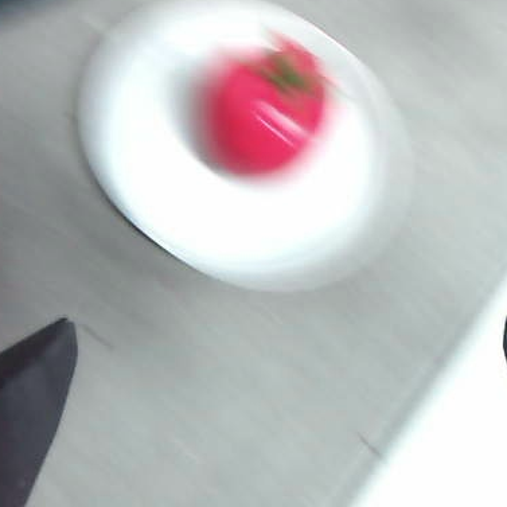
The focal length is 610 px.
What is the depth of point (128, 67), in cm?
36.1
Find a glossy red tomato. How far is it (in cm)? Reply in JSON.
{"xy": [262, 102], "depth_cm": 32.0}
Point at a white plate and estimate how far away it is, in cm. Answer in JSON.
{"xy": [296, 227], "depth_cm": 36.6}
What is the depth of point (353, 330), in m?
0.356
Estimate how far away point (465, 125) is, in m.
0.451
